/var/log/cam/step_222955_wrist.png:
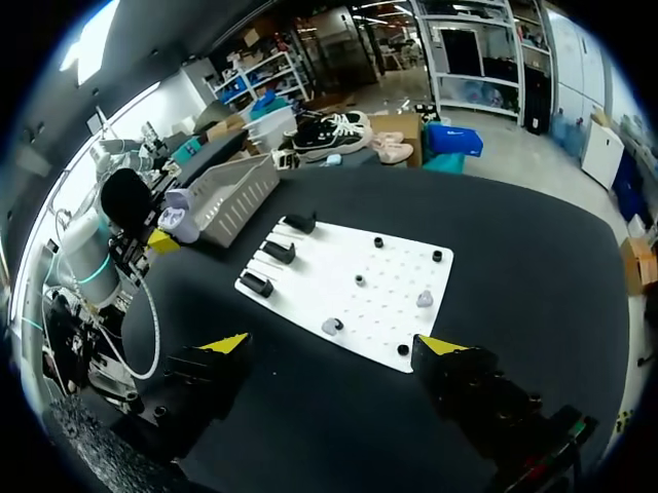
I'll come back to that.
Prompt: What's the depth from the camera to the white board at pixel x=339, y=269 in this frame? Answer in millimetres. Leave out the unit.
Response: 289

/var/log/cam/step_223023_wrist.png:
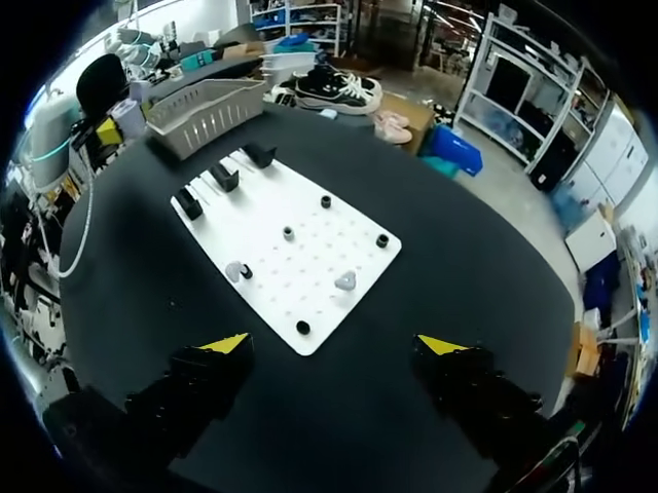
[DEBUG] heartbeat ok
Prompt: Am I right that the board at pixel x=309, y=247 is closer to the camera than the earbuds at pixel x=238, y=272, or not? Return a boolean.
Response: false

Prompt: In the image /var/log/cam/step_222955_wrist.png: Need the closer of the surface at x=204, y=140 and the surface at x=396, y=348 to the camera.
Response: surface at x=396, y=348

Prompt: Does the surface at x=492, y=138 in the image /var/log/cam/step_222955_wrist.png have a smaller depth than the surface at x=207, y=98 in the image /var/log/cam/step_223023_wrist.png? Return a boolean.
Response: false

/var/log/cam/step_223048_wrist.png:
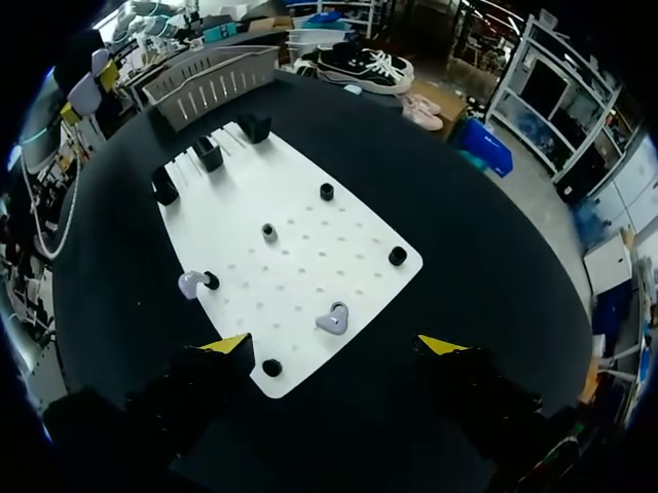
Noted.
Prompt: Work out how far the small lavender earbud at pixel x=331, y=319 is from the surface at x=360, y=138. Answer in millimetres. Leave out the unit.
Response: 217

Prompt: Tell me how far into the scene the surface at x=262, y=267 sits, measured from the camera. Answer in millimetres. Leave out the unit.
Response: 160

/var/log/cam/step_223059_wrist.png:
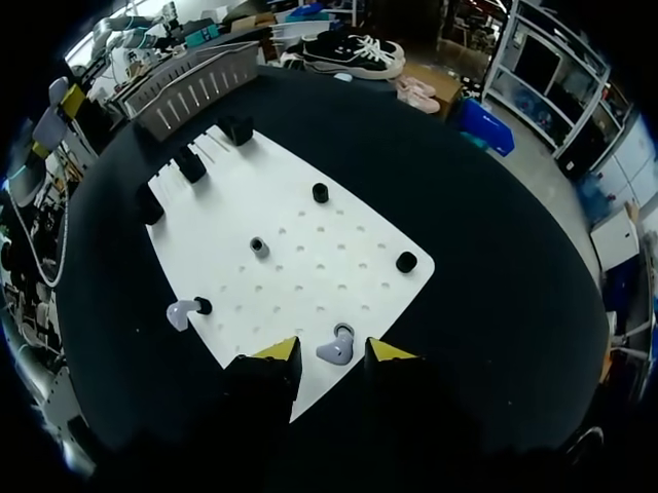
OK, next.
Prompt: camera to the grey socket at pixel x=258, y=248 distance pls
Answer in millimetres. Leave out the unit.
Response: 145

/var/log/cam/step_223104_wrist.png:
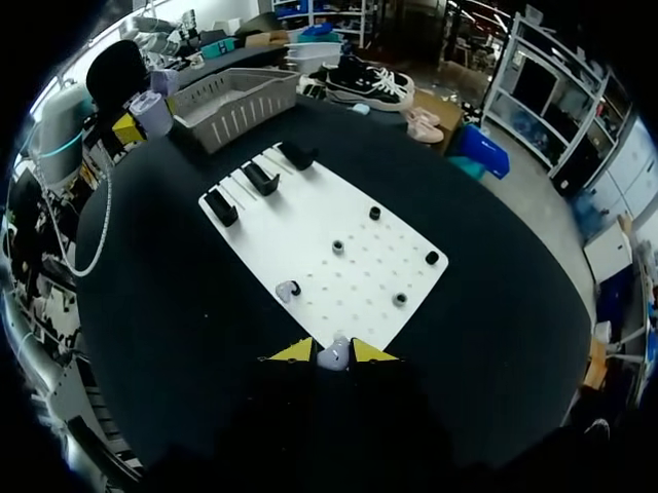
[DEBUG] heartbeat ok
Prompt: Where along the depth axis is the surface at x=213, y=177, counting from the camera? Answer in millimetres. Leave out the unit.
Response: 288

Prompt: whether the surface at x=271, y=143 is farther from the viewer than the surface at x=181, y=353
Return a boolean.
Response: true

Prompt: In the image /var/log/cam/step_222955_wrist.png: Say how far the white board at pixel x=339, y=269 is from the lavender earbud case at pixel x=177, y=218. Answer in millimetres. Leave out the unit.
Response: 206

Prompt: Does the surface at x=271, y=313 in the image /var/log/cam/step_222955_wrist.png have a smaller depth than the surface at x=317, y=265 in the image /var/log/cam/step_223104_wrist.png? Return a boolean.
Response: false

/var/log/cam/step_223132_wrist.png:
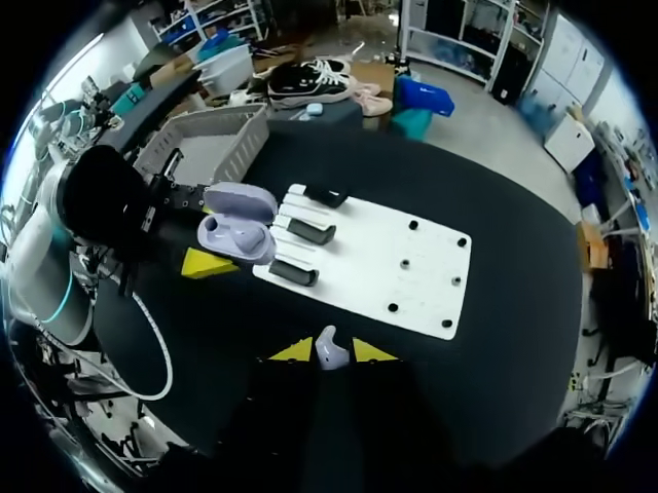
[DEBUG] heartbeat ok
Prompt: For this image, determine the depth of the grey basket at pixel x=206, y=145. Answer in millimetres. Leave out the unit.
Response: 415

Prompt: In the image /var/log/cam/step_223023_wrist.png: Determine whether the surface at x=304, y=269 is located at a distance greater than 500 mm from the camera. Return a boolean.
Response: false

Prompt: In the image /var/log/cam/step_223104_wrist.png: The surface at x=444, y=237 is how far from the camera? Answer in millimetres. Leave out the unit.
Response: 240

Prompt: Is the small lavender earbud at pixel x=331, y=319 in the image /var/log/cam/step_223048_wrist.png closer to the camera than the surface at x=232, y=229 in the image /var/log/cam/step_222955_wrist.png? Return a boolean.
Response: true

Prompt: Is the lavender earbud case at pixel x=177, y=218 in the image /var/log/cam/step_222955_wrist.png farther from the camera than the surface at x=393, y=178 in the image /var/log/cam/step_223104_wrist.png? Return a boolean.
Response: false

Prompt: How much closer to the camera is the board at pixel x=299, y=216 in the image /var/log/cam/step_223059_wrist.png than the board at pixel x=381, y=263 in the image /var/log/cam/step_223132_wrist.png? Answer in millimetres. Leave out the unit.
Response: 128

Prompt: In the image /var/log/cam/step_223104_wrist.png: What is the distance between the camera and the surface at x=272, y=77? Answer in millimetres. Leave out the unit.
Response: 355

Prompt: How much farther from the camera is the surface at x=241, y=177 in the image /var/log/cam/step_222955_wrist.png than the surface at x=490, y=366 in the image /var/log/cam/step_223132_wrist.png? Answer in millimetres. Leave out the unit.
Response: 333

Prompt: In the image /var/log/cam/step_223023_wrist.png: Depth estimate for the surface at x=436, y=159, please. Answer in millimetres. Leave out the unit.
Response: 1048

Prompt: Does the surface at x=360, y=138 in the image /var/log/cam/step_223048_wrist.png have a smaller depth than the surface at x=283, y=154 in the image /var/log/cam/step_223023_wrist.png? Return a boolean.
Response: true

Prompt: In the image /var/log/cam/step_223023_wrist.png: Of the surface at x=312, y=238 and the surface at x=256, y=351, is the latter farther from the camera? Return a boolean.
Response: false

